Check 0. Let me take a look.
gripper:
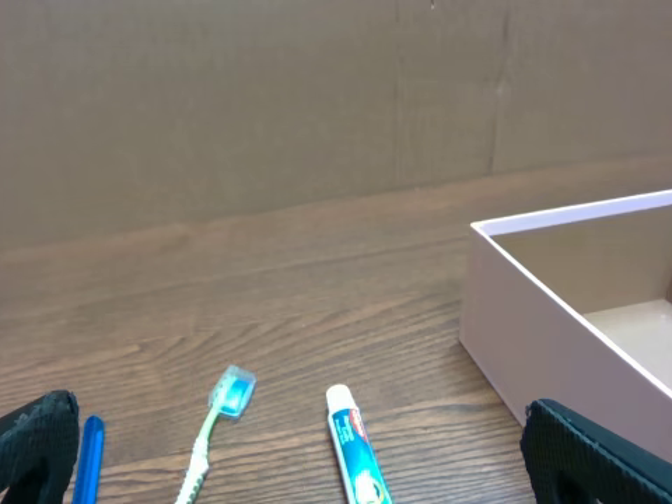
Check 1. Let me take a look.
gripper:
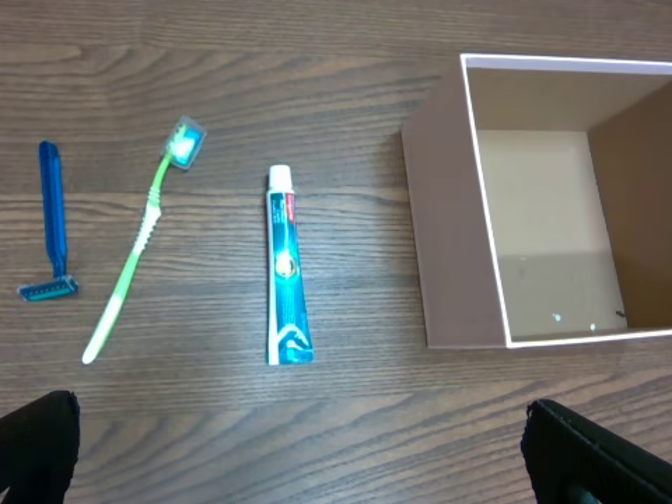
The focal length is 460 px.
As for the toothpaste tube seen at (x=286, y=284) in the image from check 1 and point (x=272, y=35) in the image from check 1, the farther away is point (x=272, y=35) in the image from check 1.
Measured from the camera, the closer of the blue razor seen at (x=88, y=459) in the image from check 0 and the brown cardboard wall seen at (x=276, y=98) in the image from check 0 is the blue razor.
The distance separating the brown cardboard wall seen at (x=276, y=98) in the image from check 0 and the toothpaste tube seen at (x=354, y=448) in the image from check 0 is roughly 421 mm.
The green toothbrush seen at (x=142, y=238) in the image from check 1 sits 313 mm from the camera.
